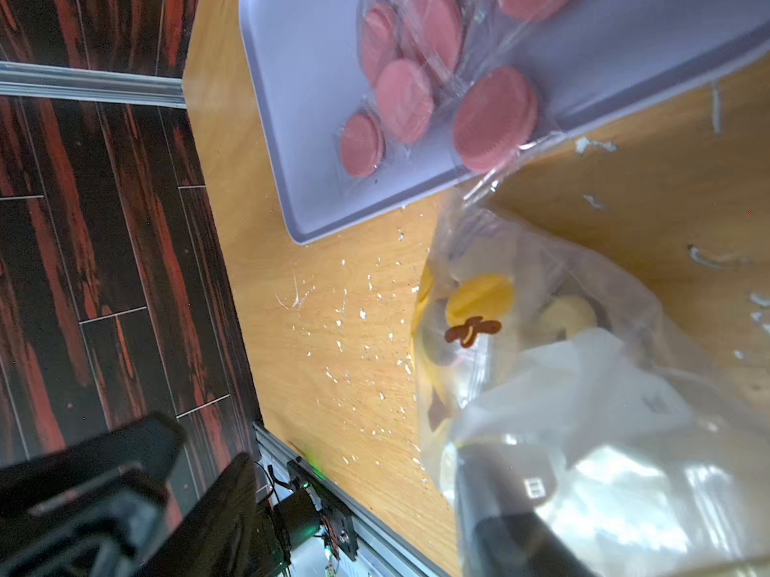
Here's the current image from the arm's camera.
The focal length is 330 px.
1. After a 50 millimeters push forward along its pointing axis, is the end effector still shy of the tray seen at (625,50)? Write 1 for yes and 0 for no.
1
2. How do I reposition the tool tip sideways and up or down so it's aimed at the tray seen at (625,50)? [millimeters] Just the number. Count left and down as positive.
(-108, -107)
